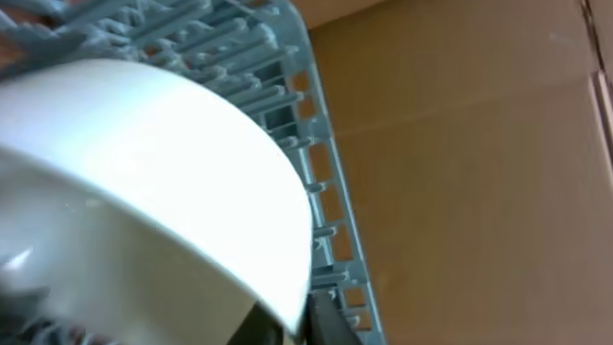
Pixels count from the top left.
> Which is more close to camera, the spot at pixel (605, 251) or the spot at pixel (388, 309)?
the spot at pixel (605, 251)
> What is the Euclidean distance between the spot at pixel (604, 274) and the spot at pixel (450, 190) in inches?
~8.2 inches
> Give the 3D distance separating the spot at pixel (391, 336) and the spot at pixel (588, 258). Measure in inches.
~11.5 inches
